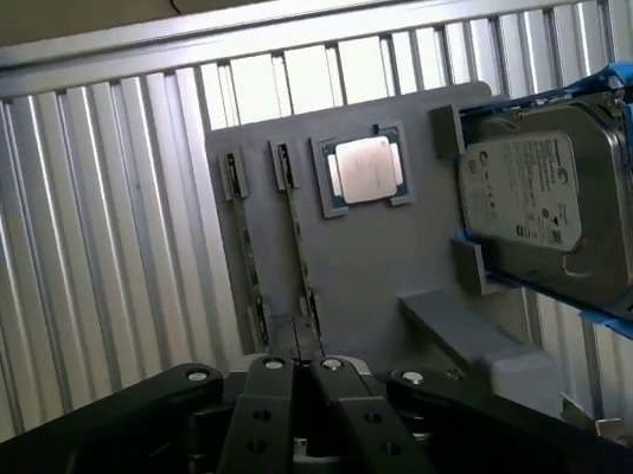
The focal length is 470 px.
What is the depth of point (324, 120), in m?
0.333
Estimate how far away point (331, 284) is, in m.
0.339
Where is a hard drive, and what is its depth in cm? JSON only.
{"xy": [544, 165], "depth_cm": 23.4}
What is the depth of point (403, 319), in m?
0.341
